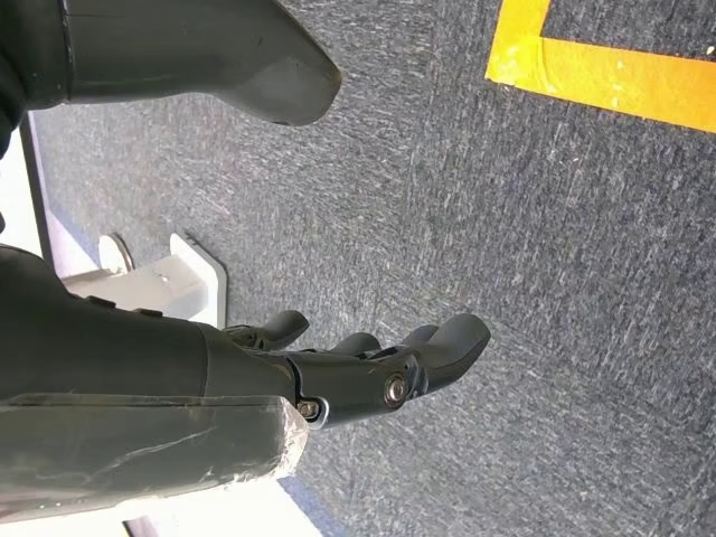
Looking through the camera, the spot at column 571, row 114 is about 76.4 centimetres away.
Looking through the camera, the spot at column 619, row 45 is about 69.8 centimetres away.
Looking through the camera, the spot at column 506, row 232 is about 88.5 centimetres away.
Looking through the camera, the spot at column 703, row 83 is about 64.1 centimetres away.
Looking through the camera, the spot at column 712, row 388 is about 72.1 centimetres away.
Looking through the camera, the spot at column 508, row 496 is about 102.3 centimetres away.
